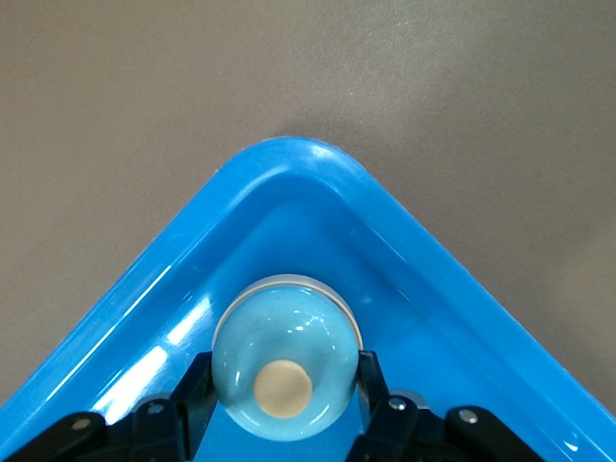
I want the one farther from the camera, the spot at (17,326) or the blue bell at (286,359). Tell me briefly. The spot at (17,326), I'd say.
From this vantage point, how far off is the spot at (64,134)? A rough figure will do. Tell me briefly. Maybe 17 centimeters.
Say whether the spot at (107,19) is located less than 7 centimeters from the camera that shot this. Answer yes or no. No.
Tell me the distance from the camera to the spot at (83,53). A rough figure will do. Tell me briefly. Somewhere near 16 centimeters.
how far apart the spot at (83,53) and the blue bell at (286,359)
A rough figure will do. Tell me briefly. It's about 16 centimeters.
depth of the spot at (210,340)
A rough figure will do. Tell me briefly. Depth: 17 centimeters.
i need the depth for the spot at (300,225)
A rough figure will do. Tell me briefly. It's roughly 16 centimeters from the lens.
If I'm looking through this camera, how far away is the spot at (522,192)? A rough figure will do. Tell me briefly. Its depth is about 17 centimeters.
